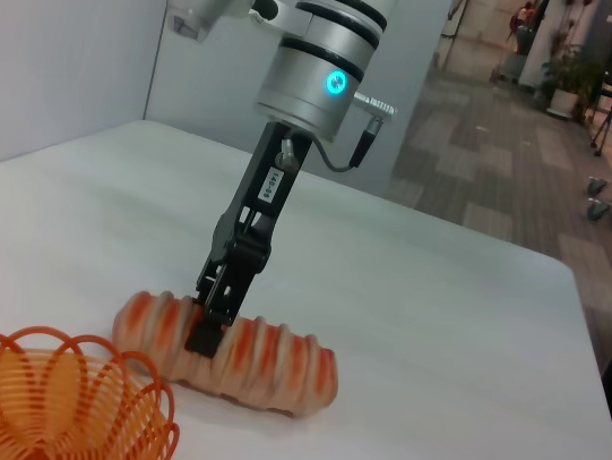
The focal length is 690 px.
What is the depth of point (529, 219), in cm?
310.1
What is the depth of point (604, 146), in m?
4.92
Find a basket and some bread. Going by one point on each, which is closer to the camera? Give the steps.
Basket: at (6, 402), depth ≈ 34.5 cm
Bread: at (265, 366), depth ≈ 40.0 cm
Compare the depths: 34.5 < 40.0
Closer to the camera: basket
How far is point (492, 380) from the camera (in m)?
0.51
